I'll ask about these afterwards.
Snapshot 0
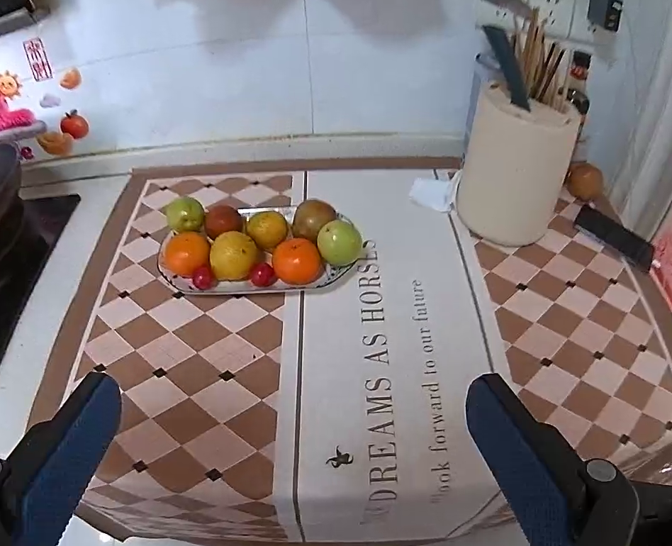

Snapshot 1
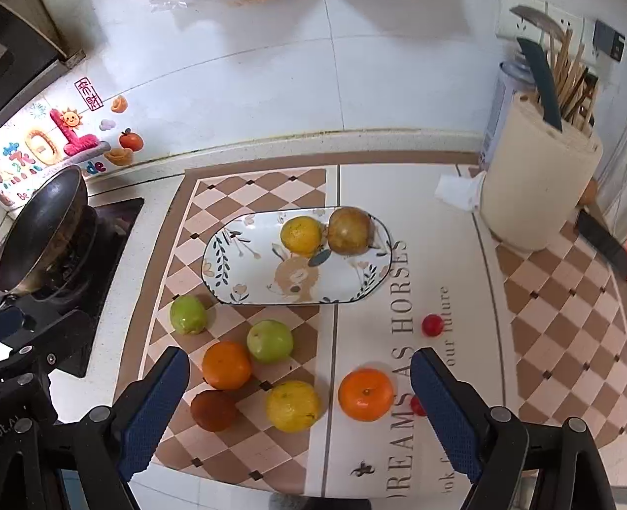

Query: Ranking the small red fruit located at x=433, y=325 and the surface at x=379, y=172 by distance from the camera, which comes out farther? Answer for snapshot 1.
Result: the surface at x=379, y=172
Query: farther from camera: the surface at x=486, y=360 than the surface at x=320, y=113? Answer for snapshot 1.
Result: no
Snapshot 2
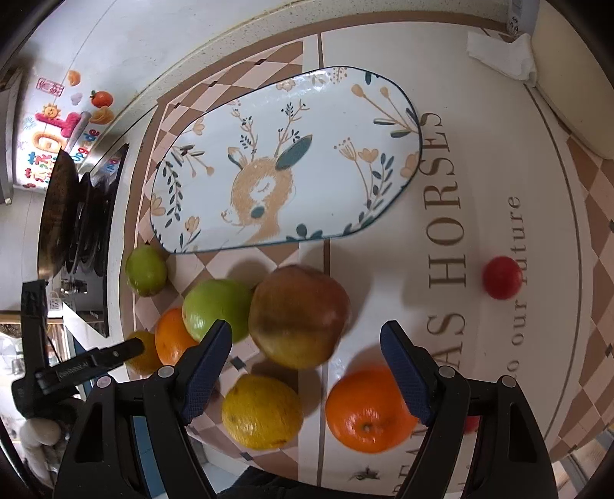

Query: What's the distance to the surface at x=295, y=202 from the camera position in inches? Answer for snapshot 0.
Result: roughly 27.3 in
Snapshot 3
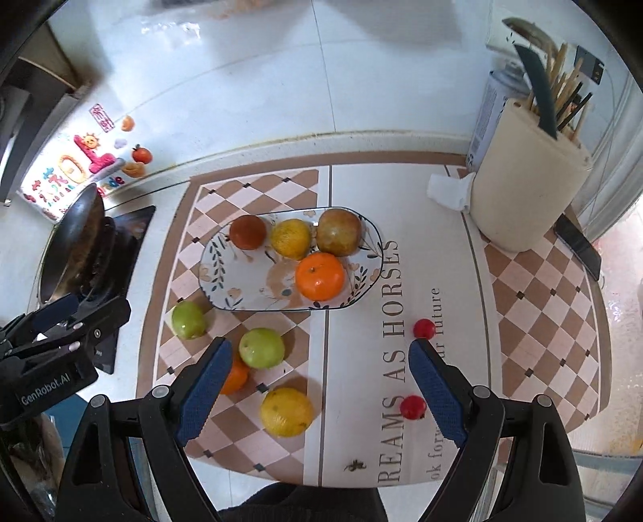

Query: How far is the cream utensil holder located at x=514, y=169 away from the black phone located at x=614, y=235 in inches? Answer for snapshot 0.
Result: roughly 10.4 in
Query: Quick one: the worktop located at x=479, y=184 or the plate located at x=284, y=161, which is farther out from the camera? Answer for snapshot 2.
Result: the plate
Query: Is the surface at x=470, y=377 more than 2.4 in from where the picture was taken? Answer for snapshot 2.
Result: yes
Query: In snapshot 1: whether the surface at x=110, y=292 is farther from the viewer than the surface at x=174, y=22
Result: yes
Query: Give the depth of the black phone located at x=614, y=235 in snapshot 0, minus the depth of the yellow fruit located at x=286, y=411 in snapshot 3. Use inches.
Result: 15.4 in
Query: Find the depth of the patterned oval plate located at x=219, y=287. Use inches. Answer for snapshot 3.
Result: roughly 14.3 in
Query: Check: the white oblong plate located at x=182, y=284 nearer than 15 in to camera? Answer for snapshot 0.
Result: no
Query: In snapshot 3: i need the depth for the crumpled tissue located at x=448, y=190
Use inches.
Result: roughly 14.6 in
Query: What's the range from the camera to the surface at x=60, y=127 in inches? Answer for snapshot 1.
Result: roughly 18.7 in
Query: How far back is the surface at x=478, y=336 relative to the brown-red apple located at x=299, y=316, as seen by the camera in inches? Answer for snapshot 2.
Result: roughly 1.4 in
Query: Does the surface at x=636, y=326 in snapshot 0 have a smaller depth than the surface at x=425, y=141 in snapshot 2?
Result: no
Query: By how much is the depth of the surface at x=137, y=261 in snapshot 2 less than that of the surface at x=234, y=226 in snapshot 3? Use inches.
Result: 5.3 in
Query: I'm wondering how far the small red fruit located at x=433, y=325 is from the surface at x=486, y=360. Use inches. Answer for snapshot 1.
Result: roughly 3.7 in
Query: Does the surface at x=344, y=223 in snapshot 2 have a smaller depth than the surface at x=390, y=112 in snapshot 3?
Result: yes
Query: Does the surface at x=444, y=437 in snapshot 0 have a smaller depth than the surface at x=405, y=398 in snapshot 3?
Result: no
